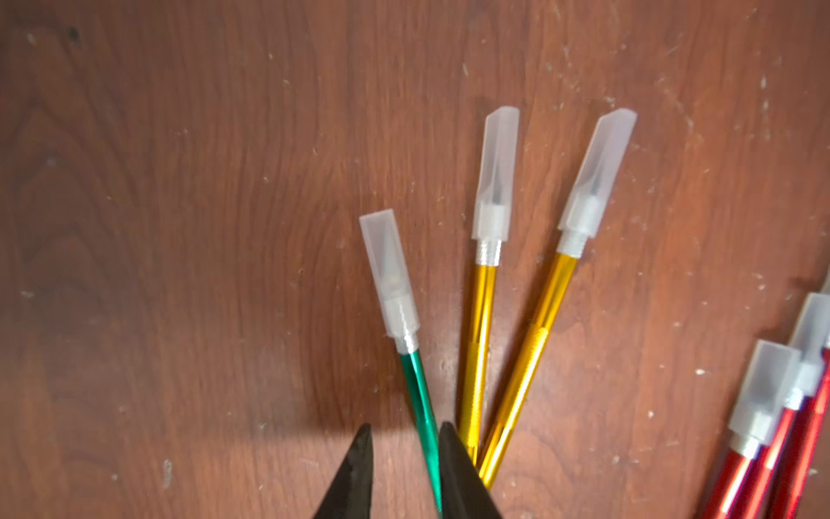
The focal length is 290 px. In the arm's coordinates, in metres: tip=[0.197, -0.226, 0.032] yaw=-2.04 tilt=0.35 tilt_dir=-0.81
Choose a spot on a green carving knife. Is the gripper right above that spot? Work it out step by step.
Green carving knife: pixel (419, 395)
Where the gripper would land: (402, 396)
Offset right in the image ≈ 0.006 m
Offset up in the image ≈ 0.003 m
Image right, in the arm's axes = (cos(yaw), sin(yaw)) = (cos(-2.04), sin(-2.04)) = (-0.452, -0.892)
Image up, in the arm's axes = (-sin(yaw), cos(yaw)) = (0.892, -0.452)
Move = offset right × image right + offset up × image up = 0.006 × (-0.452, -0.892) + 0.003 × (0.892, -0.452) = (0.000, -0.007) m
Goal = tip + move = (0.197, -0.226) + (0.000, -0.007) = (0.197, -0.233) m
Length of the move = √(0.000² + (-0.007)²) = 0.007 m
Lined up (within 0.02 m)? 0.007 < 0.02, so yes
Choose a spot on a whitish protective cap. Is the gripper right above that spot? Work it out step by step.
Whitish protective cap: pixel (386, 264)
Where the gripper would land: (402, 396)
Offset right in the image ≈ -0.005 m
Offset up in the image ≈ 0.050 m
Image right, in the arm's axes = (cos(yaw), sin(yaw)) = (cos(-2.04), sin(-2.04)) = (-0.452, -0.892)
Image up, in the arm's axes = (-sin(yaw), cos(yaw)) = (0.892, -0.452)
Move = offset right × image right + offset up × image up = -0.005 × (-0.452, -0.892) + 0.050 × (0.892, -0.452) = (0.047, -0.018) m
Goal = tip + move = (0.197, -0.226) + (0.047, -0.018) = (0.244, -0.244) m
Length of the move = √(0.047² + (-0.018)²) = 0.050 m
Lined up (within 0.02 m)? 0.050 ≥ 0.02, so no
